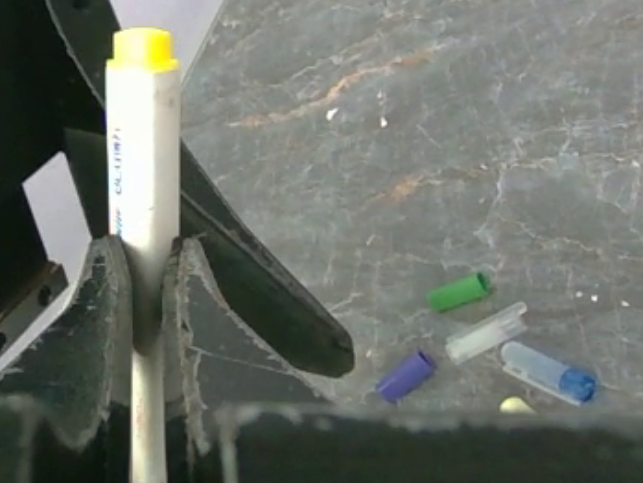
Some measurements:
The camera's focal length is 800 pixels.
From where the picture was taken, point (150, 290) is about 0.113m away.
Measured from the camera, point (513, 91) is 0.489m away.
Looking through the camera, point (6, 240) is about 0.203m away.
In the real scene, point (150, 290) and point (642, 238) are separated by 0.344m, point to point.
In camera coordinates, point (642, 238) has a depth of 0.411m.
